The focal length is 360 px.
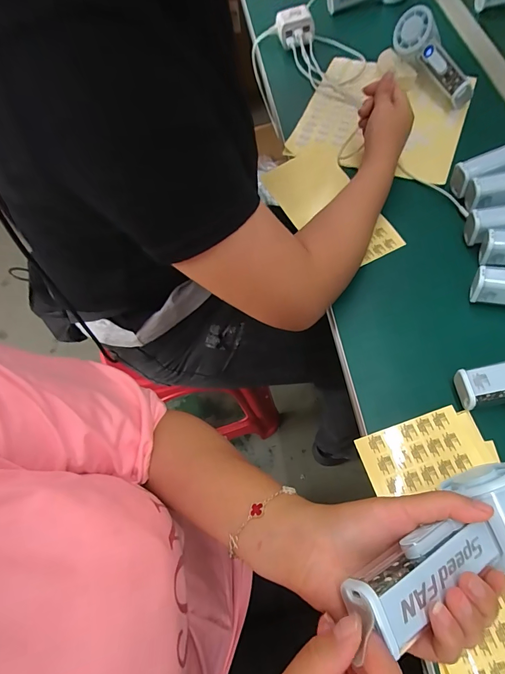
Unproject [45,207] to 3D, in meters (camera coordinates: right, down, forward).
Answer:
(-0.186, -0.114, 0.388)

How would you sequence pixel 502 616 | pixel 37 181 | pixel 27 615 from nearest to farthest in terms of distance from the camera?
pixel 27 615 → pixel 502 616 → pixel 37 181

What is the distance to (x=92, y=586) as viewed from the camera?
0.207m

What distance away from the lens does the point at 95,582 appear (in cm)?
20.9

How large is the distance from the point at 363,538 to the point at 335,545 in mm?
18

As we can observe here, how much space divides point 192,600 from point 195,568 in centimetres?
2.9

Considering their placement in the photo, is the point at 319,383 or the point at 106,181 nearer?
the point at 106,181

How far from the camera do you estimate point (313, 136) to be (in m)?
0.582

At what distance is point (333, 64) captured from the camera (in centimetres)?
67.0

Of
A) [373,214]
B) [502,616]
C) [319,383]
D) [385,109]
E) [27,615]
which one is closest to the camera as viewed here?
[27,615]

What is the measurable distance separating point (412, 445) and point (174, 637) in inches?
9.72

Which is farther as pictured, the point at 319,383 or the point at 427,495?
the point at 319,383

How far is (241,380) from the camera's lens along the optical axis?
63.8cm

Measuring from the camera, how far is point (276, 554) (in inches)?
8.00

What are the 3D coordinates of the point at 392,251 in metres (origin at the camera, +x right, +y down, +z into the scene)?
(0.183, -0.104, 0.450)

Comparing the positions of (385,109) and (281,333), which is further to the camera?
(281,333)

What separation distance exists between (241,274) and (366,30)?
2.456 feet

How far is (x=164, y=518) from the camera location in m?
0.272

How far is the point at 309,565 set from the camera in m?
0.190

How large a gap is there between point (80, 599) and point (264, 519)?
0.370 ft

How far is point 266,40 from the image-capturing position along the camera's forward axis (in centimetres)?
71.6

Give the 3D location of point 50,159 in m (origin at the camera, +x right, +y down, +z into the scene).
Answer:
(-0.150, -0.131, 0.326)

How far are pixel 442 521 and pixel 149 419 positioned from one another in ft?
0.862
